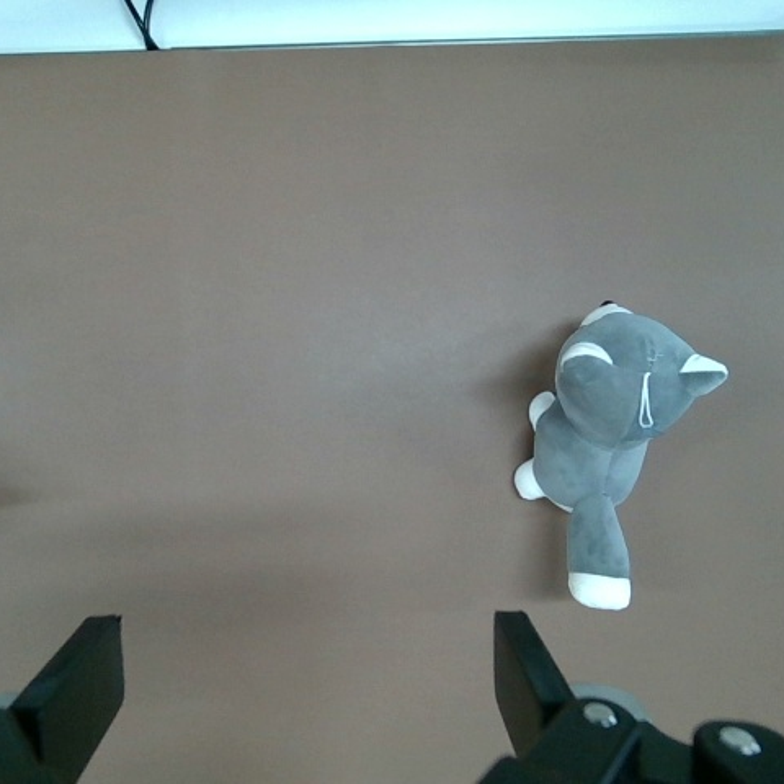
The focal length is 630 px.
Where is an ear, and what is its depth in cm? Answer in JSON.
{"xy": [703, 374], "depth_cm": 51.2}
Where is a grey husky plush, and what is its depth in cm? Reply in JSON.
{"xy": [631, 376], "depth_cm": 51.3}
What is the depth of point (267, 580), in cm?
64.9
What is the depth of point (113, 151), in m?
0.657
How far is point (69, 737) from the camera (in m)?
0.121
